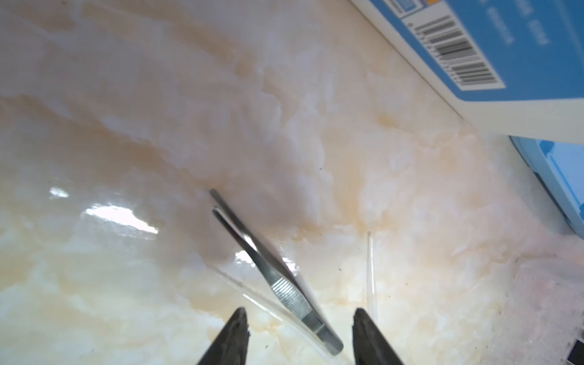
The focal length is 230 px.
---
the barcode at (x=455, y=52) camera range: 9.2 centimetres
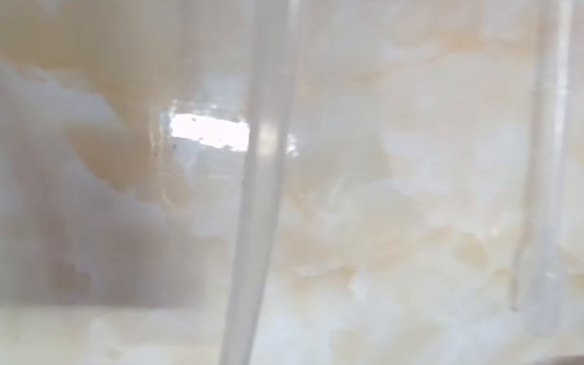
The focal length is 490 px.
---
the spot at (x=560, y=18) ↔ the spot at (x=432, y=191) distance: 4.5 centimetres
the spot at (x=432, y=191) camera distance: 13.1 centimetres
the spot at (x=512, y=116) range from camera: 12.9 centimetres
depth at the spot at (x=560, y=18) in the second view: 11.9 centimetres
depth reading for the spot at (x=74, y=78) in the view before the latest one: 8.5 centimetres
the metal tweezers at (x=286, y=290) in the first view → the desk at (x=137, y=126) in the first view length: 10.6 centimetres
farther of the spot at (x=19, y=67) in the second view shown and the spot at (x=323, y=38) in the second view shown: The spot at (x=323, y=38) in the second view shown
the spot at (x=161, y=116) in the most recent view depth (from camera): 9.1 centimetres
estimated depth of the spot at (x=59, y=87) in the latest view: 8.0 centimetres
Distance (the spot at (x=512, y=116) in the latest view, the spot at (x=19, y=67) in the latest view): 11.1 centimetres
